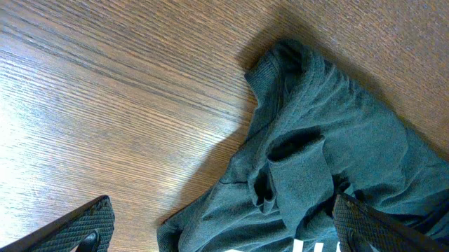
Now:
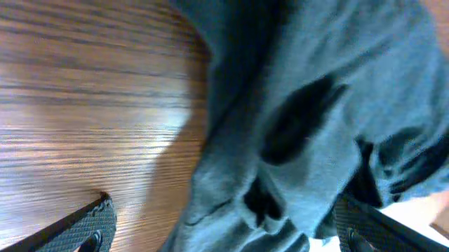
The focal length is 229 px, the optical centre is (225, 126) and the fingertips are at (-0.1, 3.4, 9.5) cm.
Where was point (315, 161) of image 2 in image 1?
[297, 171]
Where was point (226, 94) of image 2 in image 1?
[261, 122]
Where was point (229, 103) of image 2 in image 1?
[261, 127]
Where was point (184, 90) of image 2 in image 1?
[240, 114]
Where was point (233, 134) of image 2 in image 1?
[257, 142]
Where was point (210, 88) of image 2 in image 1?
[253, 117]
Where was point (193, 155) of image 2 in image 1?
[234, 148]
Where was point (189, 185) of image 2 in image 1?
[228, 162]
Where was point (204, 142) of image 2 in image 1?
[242, 143]
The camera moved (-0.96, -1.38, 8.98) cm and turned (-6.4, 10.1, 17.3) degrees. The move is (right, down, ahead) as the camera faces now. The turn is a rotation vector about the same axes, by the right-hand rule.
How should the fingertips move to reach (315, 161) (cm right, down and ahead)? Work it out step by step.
In image 1: (297, 171)
Lens distortion: small
Corrected for the turn = (297, 171) rotated by (6.4, -10.1, -17.3) degrees = (260, 128)
Shift in x = 260 - 315 = -55 px
Pixels from centre = 260 - 225 = 35 px
Depth = (focal length * move right - pixels from centre * move ahead) / shift = (229 * (-0.96) - 35 * 8.98) / (-55) = (-219.84 - 314.3) / (-55) = -534.14 / (-55) = 9.7 cm
Right of the camera = (x - centre x) * depth / focal length = (315 - 225) * 9.7 / 229 = 3.8 cm
Down from the camera = (y - centre y) * depth / focal length = (161 - 126) * 9.7 / 229 = 1.5 cm
Offset = (right, down, depth) - fingertips = (3.8, 1.5, 9.7) - (-0.1, 3.4, 9.5) = (3.9, -1.9, 0.2) cm
Would the fingertips close on that exact spot? maybe
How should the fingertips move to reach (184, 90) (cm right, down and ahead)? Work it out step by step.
In image 1: (240, 114)
Lens distortion: small
Corrected for the turn = (240, 114) rotated by (6.4, -10.1, -17.3) degrees = (192, 90)
Shift in x = 192 - 184 = 8 px, too small to triangulate
Depth by eye: about 8.6 cm
Right of the camera = (x - centre x) * depth / focal length = (184 - 225) * 8.6 / 229 = -1.5 cm
Down from the camera = (y - centre y) * depth / focal length = (90 - 126) * 8.6 / 229 = -1.4 cm
Offset = (right, down, depth) - fingertips = (-1.5, -1.4, 8.6) - (-0.1, 3.4, 9.5) = (-1.4, -4.8, -0.9) cm
Would the fingertips close on that exact spot? no
